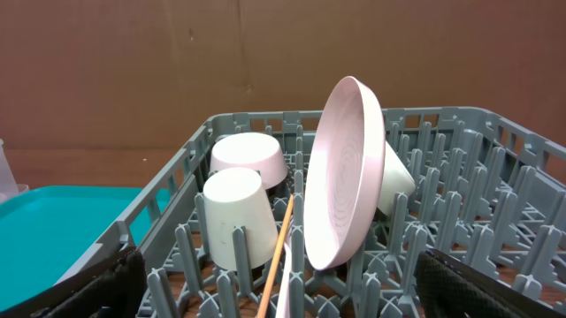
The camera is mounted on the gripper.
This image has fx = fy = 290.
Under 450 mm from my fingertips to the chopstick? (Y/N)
Y
